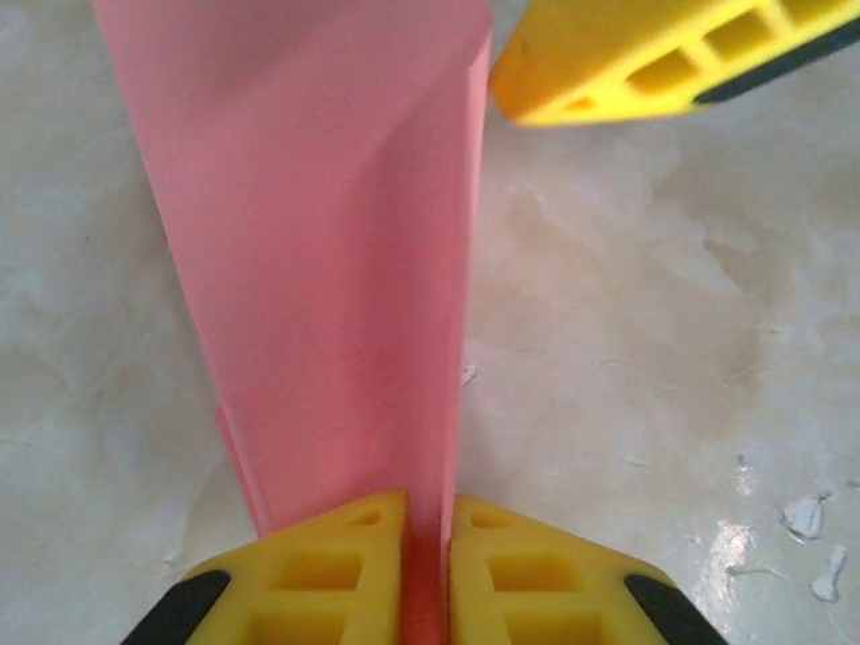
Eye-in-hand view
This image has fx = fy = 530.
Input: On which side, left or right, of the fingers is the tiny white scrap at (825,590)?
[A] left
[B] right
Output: B
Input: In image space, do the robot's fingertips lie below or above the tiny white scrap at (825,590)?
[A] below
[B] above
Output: B
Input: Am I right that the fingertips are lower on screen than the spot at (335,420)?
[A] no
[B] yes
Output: B
